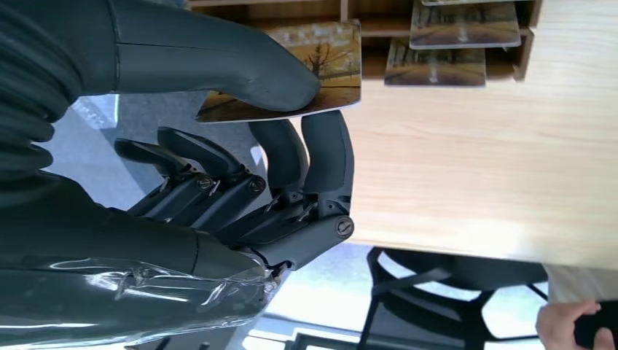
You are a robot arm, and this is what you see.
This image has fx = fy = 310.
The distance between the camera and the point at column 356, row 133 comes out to 46 centimetres.
